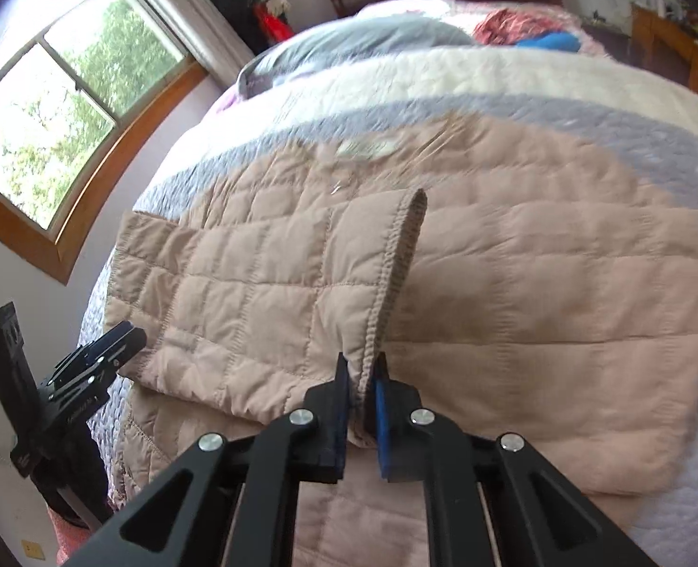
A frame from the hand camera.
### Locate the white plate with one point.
not visible

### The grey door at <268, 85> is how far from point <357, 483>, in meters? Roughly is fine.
not in the image

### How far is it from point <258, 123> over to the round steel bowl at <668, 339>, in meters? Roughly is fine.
no round steel bowl in view

### Tell me how far into the scene point <361, 350> sits, measured from the camera. In meters, please. Roughly is fine.
around 0.12 metres

### From this vantage point, how far off is point <250, 455>, in meters? Roughly is fine.
around 0.07 metres

### Any jacket in view? True or false?
true

